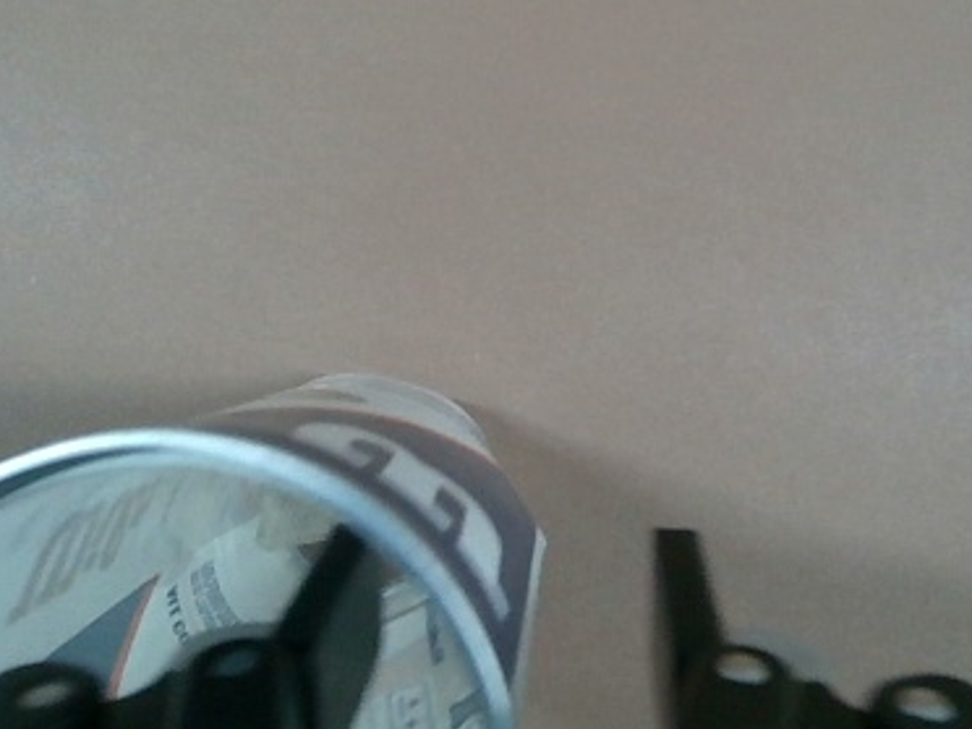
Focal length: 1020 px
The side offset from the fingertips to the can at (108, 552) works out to 0.08 m left.
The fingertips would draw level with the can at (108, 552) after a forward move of 0.02 m.
